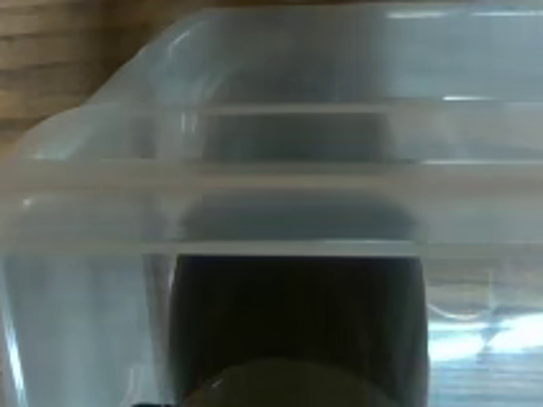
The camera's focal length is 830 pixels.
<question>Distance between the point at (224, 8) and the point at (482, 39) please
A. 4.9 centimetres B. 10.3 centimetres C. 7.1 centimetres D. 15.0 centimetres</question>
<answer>A</answer>
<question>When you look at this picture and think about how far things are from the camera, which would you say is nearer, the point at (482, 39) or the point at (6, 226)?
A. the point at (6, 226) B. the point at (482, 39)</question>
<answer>B</answer>
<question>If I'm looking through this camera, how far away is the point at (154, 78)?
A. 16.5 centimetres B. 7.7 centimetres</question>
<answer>A</answer>
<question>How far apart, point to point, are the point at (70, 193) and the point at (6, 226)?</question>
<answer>1.8 centimetres</answer>
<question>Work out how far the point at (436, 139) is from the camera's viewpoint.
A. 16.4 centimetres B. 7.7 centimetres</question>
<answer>A</answer>
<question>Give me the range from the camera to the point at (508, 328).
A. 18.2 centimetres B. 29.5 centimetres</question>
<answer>A</answer>
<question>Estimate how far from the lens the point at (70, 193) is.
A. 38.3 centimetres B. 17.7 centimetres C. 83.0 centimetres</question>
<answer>B</answer>
